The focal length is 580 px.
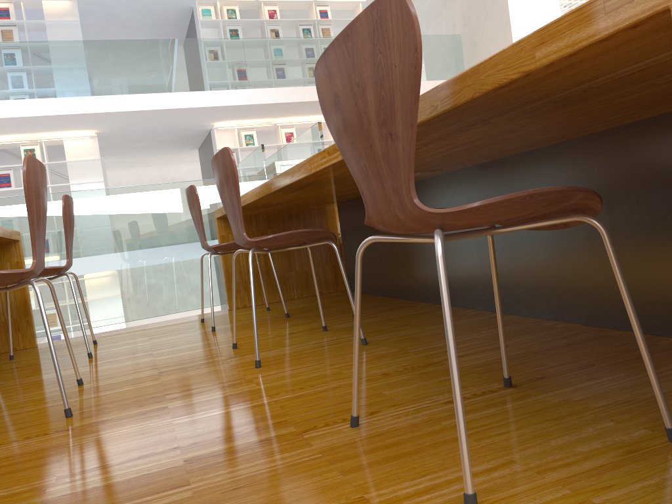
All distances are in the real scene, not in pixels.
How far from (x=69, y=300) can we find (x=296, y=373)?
6.74 ft

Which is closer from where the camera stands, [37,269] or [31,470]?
[31,470]

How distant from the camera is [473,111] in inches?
40.1

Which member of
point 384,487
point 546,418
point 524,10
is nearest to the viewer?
point 384,487

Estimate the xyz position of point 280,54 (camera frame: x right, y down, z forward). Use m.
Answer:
(-0.81, -2.89, 8.53)

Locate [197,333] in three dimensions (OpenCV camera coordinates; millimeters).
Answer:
(-641, 379, 2702)

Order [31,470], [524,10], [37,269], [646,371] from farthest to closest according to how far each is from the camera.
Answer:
[524,10], [37,269], [646,371], [31,470]

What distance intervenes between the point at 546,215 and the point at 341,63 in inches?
16.7

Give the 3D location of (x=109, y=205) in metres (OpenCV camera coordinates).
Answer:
(-1.28, -0.26, 3.29)

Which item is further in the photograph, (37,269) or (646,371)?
(37,269)

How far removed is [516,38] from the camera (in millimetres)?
8431

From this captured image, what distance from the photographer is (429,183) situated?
98.6 inches

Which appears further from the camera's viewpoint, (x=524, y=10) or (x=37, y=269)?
(x=524, y=10)

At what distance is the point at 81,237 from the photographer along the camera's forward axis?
10.6 feet

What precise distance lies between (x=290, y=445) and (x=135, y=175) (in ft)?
41.5

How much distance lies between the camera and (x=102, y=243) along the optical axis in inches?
129

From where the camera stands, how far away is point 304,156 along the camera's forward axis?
4.20 metres

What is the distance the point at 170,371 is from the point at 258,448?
3.00 feet

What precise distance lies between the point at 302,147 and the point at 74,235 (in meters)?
1.70

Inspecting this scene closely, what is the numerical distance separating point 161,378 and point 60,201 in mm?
1803

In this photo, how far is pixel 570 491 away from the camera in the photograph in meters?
0.77

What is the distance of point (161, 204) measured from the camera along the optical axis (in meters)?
3.41

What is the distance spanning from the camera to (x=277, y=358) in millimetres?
1888
